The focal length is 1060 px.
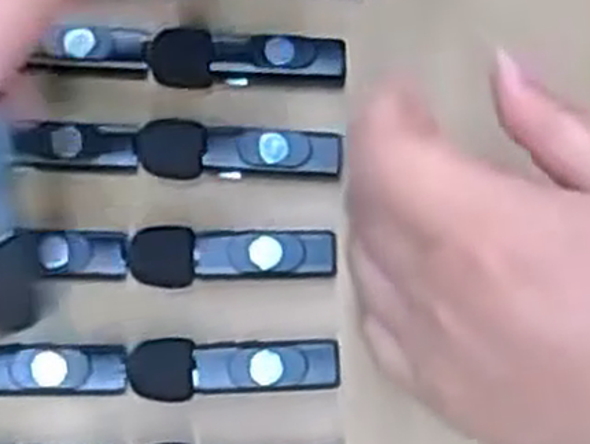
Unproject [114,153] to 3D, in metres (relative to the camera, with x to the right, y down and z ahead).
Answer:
(-0.059, -0.022, 0.346)

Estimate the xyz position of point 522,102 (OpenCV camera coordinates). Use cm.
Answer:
(6.2, -3.3, 28.6)

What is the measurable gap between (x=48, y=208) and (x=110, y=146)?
2.8cm

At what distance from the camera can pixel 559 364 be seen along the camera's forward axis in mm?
253

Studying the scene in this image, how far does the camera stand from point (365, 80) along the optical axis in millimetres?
368

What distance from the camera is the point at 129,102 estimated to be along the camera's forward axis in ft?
1.171

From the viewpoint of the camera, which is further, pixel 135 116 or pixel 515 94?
pixel 135 116

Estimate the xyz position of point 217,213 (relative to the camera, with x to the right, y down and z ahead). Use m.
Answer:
(-0.026, -0.003, 0.349)

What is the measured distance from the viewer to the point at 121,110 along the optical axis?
35.6 cm

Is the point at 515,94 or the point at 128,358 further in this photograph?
the point at 128,358

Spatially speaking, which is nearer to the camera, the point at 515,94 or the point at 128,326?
the point at 515,94

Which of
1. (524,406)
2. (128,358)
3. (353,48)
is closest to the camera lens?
(524,406)

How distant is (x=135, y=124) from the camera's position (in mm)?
353

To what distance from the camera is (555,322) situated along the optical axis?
0.248 meters

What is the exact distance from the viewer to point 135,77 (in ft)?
1.173

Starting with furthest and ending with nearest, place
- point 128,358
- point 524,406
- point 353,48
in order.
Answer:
point 353,48, point 128,358, point 524,406

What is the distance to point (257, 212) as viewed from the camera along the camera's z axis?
350 mm

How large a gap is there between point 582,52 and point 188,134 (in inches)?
5.73

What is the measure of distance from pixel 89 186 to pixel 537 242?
161 mm

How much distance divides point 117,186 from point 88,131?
20 mm

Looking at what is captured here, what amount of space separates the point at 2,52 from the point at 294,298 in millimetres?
144

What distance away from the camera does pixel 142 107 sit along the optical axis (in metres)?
0.357

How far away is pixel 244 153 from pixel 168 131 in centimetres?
2.7
